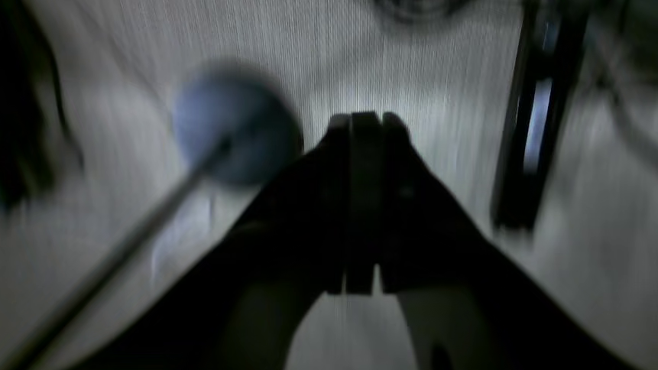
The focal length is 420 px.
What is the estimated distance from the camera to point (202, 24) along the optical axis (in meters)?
0.375

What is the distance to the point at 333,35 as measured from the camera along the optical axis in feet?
1.154

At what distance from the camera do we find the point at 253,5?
1.169 ft

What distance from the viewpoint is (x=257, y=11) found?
358 millimetres

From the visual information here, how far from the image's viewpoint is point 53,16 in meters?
0.403

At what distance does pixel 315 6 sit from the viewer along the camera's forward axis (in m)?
0.343

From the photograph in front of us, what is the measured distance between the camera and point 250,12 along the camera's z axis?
360mm

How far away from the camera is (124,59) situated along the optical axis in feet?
1.348

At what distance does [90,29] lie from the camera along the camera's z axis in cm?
40.3
